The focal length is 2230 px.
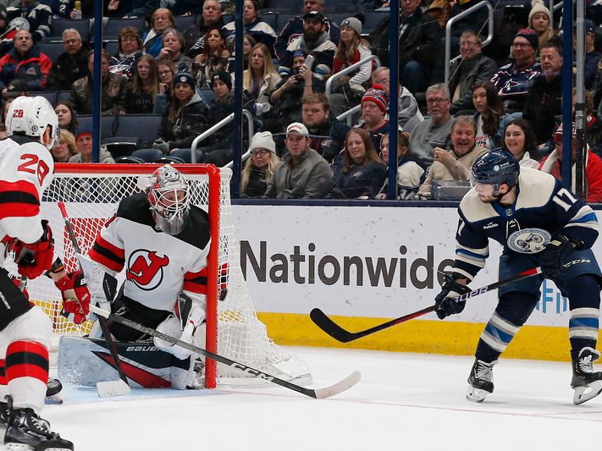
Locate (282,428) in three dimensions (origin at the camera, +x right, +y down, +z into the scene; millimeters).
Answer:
(-61, 669, 7359)

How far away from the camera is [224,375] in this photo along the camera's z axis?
953 centimetres

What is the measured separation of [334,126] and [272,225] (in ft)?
3.46

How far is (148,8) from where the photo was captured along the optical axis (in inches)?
692

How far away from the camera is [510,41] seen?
43.9 ft

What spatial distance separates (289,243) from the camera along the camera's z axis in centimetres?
1209

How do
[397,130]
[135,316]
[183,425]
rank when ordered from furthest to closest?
1. [397,130]
2. [135,316]
3. [183,425]

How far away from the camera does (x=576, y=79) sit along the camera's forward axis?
426 inches

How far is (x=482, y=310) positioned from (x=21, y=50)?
23.5 ft

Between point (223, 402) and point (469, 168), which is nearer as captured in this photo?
point (223, 402)

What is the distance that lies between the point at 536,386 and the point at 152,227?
71.6 inches

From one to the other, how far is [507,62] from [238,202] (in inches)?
74.2

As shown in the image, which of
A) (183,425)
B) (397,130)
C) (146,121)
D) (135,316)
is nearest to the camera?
(183,425)

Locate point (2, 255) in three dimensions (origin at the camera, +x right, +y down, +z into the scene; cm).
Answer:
(-90, 9, 671)

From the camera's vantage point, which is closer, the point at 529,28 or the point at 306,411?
the point at 306,411

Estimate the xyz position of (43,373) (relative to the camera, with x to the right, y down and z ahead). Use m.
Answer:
(-0.74, 0.43, 6.43)

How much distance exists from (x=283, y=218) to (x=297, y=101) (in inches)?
62.4

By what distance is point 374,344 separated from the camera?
38.7ft

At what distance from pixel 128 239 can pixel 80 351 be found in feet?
1.63

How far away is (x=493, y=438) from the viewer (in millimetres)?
7081

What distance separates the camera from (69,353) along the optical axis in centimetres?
909

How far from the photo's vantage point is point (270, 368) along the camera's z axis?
943 centimetres

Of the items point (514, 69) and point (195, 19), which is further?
point (195, 19)
